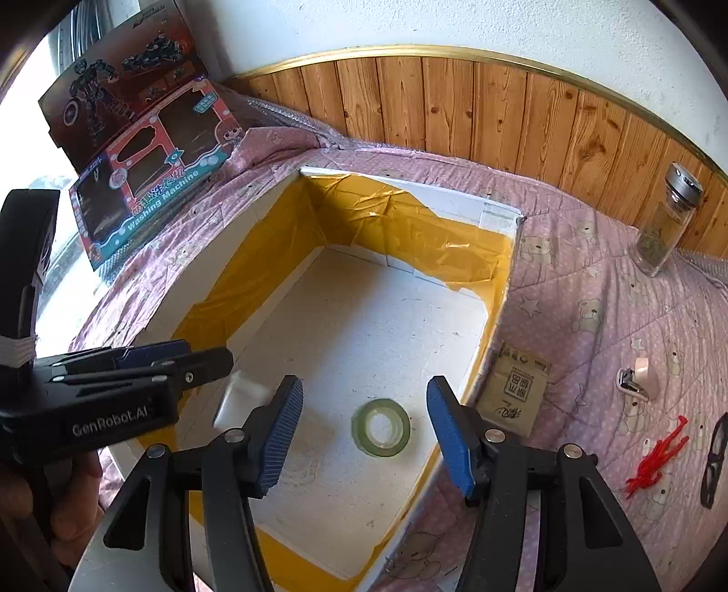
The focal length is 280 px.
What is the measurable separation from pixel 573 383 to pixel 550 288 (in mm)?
122

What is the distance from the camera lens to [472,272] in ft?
0.839

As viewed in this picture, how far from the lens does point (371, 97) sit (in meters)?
0.443

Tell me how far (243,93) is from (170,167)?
0.286 m

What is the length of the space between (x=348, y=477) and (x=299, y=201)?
0.271m

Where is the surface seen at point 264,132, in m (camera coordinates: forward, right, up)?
(0.483, -0.210, 0.371)

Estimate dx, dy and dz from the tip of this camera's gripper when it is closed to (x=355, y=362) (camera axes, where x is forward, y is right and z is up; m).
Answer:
(0.132, -0.009, -0.014)

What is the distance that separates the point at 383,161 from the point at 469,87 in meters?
0.223

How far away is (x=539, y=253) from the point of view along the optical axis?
31.0 cm

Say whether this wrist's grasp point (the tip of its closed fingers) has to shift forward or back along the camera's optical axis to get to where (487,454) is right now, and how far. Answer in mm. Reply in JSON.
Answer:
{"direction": "back", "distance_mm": 59}

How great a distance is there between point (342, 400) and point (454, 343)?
118 mm

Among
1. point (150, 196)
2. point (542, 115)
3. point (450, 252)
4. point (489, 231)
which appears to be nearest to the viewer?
point (489, 231)

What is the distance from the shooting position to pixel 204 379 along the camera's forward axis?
5.06 inches

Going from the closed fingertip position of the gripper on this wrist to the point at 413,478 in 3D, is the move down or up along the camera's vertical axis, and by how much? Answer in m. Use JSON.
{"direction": "down", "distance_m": 0.100}

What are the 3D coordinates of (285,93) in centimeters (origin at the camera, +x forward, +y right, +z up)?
(50.0, -18.6, 50.9)

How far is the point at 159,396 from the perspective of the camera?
0.080 meters

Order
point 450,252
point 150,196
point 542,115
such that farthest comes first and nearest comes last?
1. point 150,196
2. point 542,115
3. point 450,252

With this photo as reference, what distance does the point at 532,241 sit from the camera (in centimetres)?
32.4

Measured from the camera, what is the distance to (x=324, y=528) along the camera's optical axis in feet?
0.572

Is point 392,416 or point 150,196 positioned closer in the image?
point 392,416

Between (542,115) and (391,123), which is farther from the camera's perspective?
(391,123)

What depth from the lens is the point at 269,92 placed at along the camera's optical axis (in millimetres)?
510

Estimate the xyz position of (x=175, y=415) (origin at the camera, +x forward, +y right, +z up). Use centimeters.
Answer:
(8.6, -7.4, -4.2)

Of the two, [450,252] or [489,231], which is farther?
[450,252]

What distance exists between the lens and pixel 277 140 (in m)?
0.508

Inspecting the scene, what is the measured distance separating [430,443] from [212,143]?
0.679 meters

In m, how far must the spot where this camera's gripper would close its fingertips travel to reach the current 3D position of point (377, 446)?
0.114
